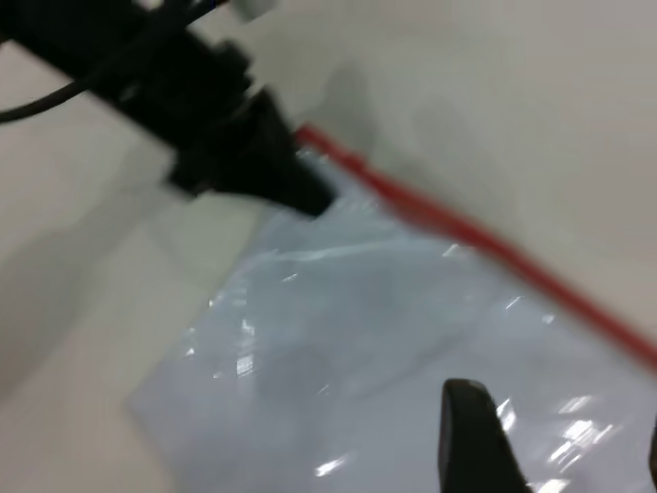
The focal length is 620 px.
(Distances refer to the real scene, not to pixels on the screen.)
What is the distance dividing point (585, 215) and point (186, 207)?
25.6 centimetres

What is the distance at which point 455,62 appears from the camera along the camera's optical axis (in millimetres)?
397

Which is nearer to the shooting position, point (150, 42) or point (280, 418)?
point (150, 42)

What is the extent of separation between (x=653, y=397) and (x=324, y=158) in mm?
227

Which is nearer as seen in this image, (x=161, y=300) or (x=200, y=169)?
(x=200, y=169)

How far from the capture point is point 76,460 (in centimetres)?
39.7

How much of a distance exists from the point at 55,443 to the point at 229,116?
254 millimetres

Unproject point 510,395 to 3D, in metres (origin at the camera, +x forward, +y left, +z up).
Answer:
(0.315, -0.094, -0.072)

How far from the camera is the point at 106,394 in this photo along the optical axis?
40.8cm

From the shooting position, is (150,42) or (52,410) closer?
(150,42)

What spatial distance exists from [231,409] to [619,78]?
29.2 centimetres

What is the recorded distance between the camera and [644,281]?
0.313 m

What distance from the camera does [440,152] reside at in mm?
378

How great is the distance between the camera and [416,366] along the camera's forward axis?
1.106 ft

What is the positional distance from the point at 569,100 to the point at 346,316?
179mm

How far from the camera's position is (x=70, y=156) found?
0.499m

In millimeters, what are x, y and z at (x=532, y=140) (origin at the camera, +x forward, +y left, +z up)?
(361, -120, 64)

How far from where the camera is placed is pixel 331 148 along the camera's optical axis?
40.4 centimetres

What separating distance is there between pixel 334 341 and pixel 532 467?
0.122 meters

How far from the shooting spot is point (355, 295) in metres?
0.365

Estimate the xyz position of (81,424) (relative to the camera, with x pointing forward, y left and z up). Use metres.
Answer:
(0.406, 0.156, -0.112)
